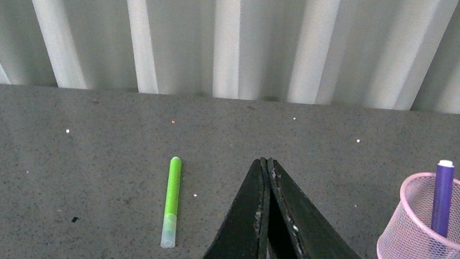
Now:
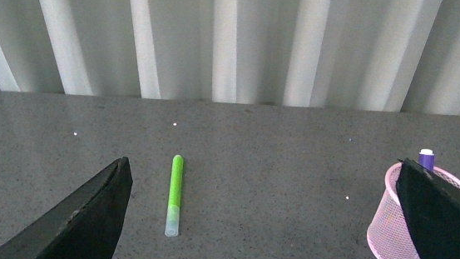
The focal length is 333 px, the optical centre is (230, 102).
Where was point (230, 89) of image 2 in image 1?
[232, 84]
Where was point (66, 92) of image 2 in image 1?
[59, 85]
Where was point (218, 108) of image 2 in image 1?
[219, 105]
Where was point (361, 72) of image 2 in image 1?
[370, 67]
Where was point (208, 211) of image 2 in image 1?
[207, 219]
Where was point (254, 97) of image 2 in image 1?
[257, 93]
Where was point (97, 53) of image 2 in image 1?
[91, 45]
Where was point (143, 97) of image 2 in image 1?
[140, 91]
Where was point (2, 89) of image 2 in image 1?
out of view
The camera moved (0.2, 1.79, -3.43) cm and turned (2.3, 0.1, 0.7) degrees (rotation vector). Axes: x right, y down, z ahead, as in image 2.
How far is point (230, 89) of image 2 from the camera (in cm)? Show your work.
Same point in image 1: (232, 84)
Lens distortion: small
Corrected for the turn = (232, 84) rotated by (-2.3, -0.1, -0.7) degrees = (231, 97)
Shift in y = 97 − 89 = 8 px, too small to triangulate
Depth ≈ 64.7 cm
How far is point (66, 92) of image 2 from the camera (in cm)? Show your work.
Same point in image 1: (59, 85)
Lens distortion: small
Corrected for the turn = (59, 85) rotated by (-2.3, -0.1, -0.7) degrees = (58, 100)
Shift in x = 58 − 66 = -8 px, too small to triangulate
Depth ≈ 67.5 cm
